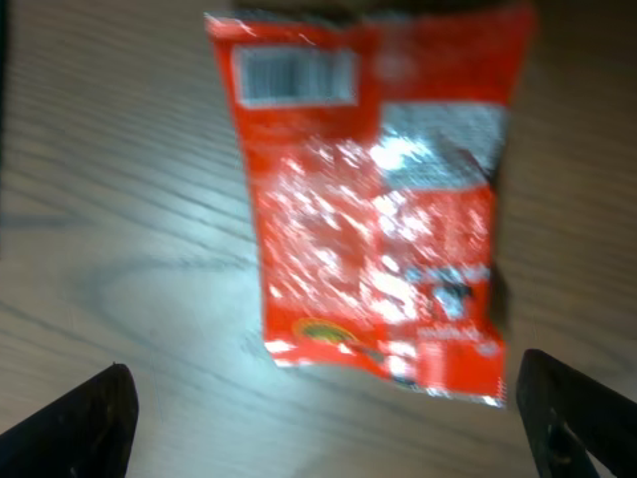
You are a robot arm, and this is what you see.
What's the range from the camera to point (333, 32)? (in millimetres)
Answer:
151 millimetres.
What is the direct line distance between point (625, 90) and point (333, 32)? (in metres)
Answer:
0.117 metres.
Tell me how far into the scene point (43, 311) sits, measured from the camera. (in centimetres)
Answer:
23.5 centimetres.
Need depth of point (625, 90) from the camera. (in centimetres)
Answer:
16.8 centimetres.
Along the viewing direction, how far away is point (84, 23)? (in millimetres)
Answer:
176 millimetres.
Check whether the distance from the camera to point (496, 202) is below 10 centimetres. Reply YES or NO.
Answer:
NO.
